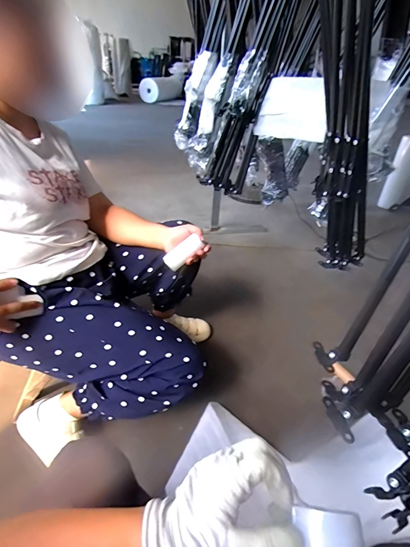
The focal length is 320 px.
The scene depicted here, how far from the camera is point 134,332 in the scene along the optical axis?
0.71 metres

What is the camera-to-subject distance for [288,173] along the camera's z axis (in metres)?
0.95

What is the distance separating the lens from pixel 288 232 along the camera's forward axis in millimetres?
2079

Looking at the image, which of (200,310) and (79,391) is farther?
(200,310)

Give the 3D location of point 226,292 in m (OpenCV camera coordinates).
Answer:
(0.098, 0.085, 1.449)

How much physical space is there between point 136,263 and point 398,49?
800 mm

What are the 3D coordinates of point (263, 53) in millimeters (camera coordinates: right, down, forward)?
(103, -388, 558)

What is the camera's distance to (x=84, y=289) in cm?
71.4

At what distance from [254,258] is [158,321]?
80.5cm

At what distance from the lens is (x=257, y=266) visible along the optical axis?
1473 mm

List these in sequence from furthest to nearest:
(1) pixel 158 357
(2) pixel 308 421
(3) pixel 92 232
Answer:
(2) pixel 308 421, (3) pixel 92 232, (1) pixel 158 357

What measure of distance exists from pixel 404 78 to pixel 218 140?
383mm

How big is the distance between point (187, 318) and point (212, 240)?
74.4 centimetres

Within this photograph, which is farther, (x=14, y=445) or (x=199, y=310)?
(x=199, y=310)

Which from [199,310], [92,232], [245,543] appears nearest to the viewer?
[245,543]

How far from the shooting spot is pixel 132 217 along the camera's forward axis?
86.4 centimetres

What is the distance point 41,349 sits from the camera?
2.229ft

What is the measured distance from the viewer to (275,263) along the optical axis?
146.2 centimetres

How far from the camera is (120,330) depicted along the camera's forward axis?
70.4 cm

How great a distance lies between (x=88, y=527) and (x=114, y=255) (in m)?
0.64

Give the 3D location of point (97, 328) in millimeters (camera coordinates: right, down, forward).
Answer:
(-234, 120, 689)

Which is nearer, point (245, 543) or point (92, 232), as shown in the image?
point (245, 543)

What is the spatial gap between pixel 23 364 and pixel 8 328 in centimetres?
13.3
